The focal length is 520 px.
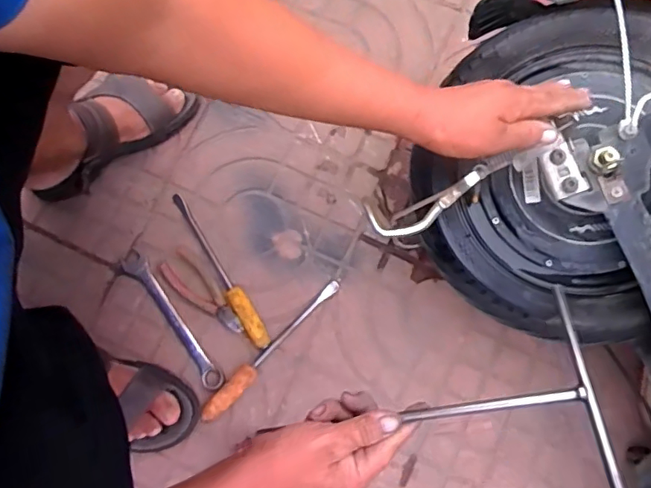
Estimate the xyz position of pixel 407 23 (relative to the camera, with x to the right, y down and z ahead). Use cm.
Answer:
(13.0, -34.9, 82.0)

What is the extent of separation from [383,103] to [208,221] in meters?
0.420

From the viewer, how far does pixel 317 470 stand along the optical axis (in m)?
0.428

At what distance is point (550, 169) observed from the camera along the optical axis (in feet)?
1.684

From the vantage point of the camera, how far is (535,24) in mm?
575

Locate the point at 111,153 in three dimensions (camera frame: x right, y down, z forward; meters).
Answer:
(-0.310, -0.131, 0.750)

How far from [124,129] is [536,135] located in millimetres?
548

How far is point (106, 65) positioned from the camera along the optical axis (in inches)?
13.78

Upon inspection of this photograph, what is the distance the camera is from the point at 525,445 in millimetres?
718

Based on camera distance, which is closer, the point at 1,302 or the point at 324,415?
the point at 1,302

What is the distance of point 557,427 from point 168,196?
25.56 inches

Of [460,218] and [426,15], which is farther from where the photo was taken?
[426,15]

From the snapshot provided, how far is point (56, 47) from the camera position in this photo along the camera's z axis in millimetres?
308

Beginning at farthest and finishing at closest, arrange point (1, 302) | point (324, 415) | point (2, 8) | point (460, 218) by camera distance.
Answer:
1. point (460, 218)
2. point (324, 415)
3. point (1, 302)
4. point (2, 8)

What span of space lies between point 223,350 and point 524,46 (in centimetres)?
55.0

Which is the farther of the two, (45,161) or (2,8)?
(45,161)

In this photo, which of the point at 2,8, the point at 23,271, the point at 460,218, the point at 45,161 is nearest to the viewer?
the point at 2,8

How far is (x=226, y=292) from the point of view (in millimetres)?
750

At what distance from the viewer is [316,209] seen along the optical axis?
0.775m

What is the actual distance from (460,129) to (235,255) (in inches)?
16.47

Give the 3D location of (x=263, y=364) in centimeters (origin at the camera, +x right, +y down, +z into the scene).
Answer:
(-8.9, 17.2, 73.9)

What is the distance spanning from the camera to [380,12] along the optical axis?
2.707 feet

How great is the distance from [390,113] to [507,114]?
10.8 cm
